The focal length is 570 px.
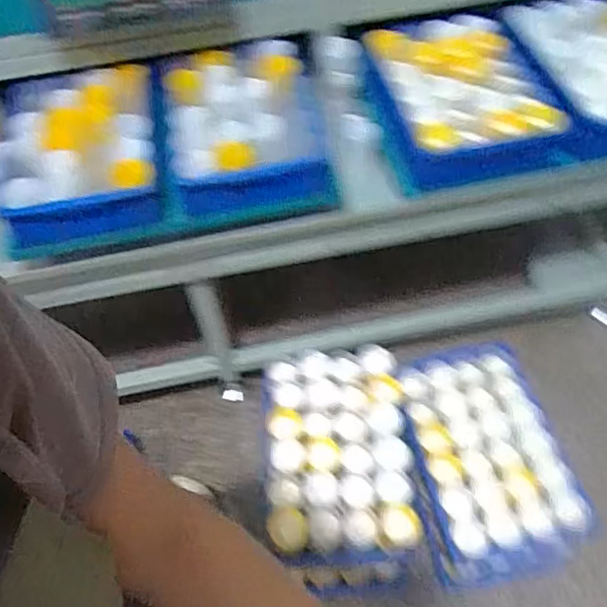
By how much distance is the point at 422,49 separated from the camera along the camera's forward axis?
3.681ft

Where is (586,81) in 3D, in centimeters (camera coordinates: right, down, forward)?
(49.8, -39.1, 100.8)

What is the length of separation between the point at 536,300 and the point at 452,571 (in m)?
0.703

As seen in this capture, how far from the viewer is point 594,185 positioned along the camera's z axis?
41.08 inches

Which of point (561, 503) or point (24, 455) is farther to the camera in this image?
point (561, 503)

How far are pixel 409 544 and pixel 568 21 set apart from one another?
107.7cm

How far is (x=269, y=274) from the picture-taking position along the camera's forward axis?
1696 mm

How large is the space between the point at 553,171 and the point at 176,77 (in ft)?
2.307

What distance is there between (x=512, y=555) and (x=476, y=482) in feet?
0.539

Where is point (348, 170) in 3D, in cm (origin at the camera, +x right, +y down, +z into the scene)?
(8.8, -25.9, 112.2)

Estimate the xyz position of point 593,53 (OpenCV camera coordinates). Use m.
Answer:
(0.519, -0.447, 1.026)

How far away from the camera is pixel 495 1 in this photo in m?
1.137

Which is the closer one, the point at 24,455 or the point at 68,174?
the point at 24,455

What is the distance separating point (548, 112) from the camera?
966 mm

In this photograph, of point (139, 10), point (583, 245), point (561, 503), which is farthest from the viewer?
point (583, 245)

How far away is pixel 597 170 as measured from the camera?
1.018 meters

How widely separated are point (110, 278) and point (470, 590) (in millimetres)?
976

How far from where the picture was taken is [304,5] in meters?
1.030

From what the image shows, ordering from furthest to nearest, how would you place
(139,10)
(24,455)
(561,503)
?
(561,503) > (139,10) > (24,455)

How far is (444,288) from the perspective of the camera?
162.2cm

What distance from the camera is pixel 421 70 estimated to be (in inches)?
42.92

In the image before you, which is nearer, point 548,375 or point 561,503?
point 561,503

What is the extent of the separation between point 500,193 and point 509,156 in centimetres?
9.0
